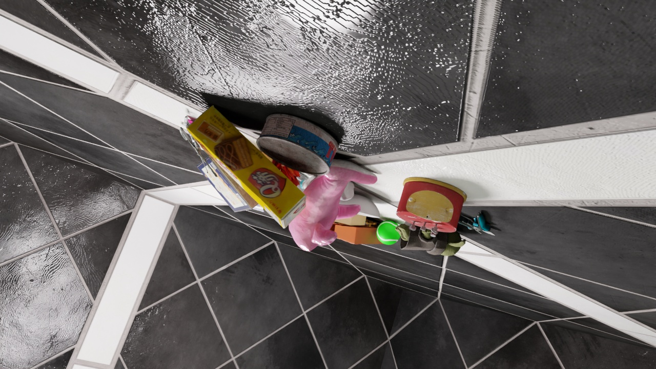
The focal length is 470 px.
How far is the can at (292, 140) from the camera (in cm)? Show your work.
Endpoints: (262, 128), (333, 158)
Physical size ≈ 12.8 cm
Size in pixels = √((333 − 262)² + (158 − 128)²) = 77 px
Depth = focal length × physical size ÷ size in pixels = 470 × 12.8 ÷ 77 = 78.1 cm
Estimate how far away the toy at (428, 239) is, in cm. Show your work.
Endpoints: (396, 229), (465, 241)
Physical size ≈ 16.5 cm
Size in pixels = √((465 − 396)² + (241 − 229)²) = 70 px
Depth = focal length × physical size ÷ size in pixels = 470 × 16.5 ÷ 70 = 110.8 cm
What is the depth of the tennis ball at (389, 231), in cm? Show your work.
Endpoints: (388, 220), (388, 245)
Physical size ≈ 6.5 cm
Size in pixels = 245 − 220 = 25 px
Depth = focal length × physical size ÷ size in pixels = 470 × 6.5 ÷ 25 = 122.2 cm
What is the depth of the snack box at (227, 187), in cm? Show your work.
Endpoints: (200, 162), (248, 210)
Physical size ≈ 15.0 cm
Size in pixels = √((248 − 200)² + (210 − 162)²) = 68 px
Depth = focal length × physical size ÷ size in pixels = 470 × 15.0 ÷ 68 = 103.7 cm
